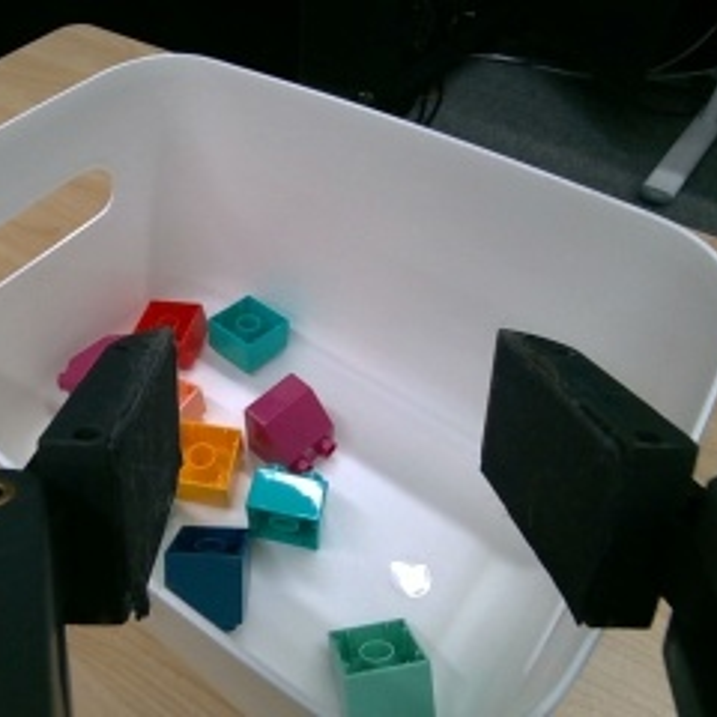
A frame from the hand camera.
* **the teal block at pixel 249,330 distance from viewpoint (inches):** 13.7
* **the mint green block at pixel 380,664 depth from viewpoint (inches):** 9.1
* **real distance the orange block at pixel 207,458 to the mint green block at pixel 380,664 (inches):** 4.6
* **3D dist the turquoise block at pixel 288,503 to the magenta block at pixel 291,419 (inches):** 1.7
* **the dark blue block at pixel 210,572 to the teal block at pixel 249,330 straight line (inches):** 5.4
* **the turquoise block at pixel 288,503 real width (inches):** 1.2
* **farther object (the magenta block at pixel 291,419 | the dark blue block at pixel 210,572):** magenta block
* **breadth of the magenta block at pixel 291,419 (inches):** 1.6
